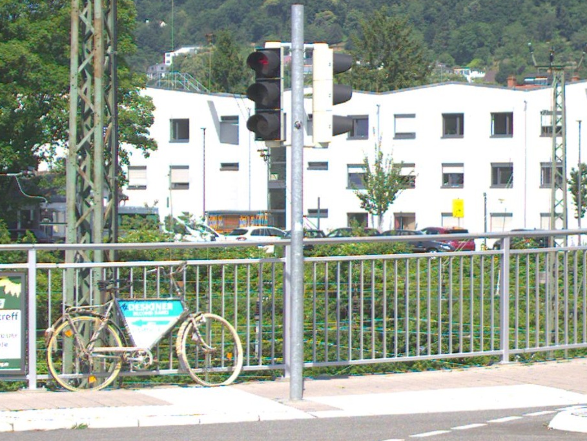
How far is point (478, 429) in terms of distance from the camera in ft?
54.2

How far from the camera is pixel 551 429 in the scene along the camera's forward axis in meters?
16.5

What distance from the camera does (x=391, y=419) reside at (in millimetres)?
17855

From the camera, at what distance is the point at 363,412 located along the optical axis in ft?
60.6

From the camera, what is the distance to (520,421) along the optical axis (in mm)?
17272

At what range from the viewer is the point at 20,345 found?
1988 centimetres

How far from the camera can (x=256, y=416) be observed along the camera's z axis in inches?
708

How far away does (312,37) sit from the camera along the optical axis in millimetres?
19050
